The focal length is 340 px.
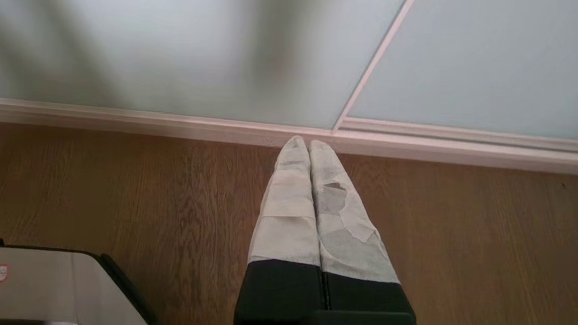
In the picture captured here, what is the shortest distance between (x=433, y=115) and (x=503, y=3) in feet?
0.947

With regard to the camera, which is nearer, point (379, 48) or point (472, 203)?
point (379, 48)

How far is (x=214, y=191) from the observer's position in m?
0.788

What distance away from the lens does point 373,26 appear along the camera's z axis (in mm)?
517

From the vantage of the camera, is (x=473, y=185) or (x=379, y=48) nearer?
(x=379, y=48)

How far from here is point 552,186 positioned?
3.291 feet

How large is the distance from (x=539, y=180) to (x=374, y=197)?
0.533 metres

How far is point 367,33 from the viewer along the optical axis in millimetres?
530

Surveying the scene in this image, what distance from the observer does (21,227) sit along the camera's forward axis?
2.261 ft

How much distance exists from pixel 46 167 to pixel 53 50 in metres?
0.325

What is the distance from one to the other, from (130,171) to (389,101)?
0.601m

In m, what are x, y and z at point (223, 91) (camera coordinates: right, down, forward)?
(-0.131, -0.141, 0.668)

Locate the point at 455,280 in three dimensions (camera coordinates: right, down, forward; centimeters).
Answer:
(40.3, 28.7, 82.4)

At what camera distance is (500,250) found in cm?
88.5

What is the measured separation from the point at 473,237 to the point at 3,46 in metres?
1.091

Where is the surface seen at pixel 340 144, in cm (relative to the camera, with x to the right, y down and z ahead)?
(13.0, -4.4, 86.0)

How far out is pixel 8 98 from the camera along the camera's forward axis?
0.702 metres

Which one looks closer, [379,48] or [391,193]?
[379,48]

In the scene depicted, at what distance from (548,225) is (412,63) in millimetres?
705

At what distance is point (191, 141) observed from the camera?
827mm

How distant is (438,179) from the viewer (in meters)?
0.920
